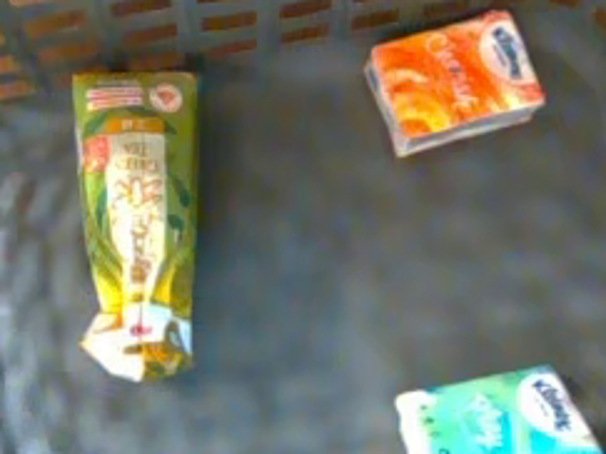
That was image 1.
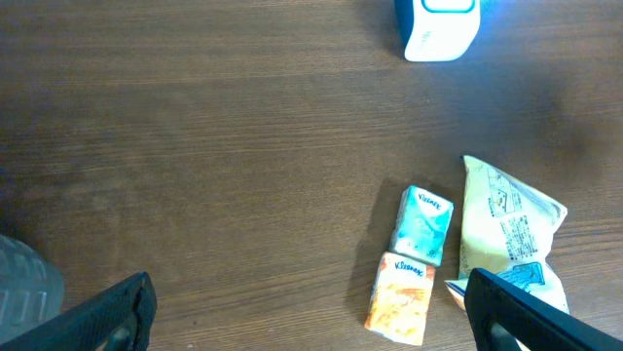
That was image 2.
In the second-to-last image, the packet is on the left.
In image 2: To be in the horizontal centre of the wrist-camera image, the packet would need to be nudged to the left.
